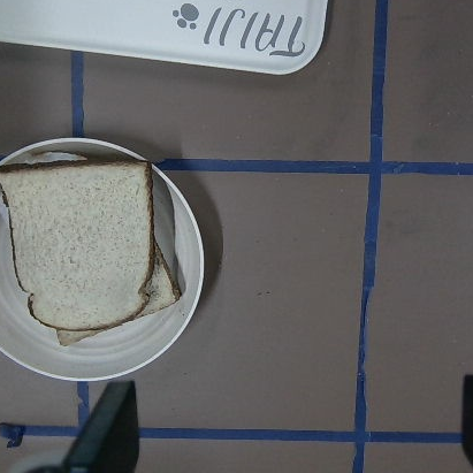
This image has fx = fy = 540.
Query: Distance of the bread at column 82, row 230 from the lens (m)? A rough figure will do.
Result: Approximately 0.41m
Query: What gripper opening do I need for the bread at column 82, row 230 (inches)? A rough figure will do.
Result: Approximately 4in
